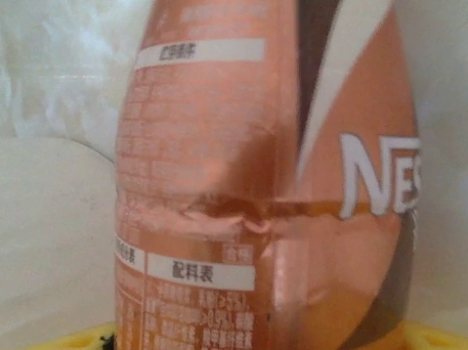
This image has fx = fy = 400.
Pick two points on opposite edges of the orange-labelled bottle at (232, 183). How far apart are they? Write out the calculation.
Real span ≈ 5.3 cm
Opposite edges: (116, 182), (419, 186)
Span in the image = √((419 - 116)² + (186 - 182)²) = 303 px
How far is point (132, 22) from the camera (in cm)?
14.1
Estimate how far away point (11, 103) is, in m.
0.215
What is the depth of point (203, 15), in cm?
6.3
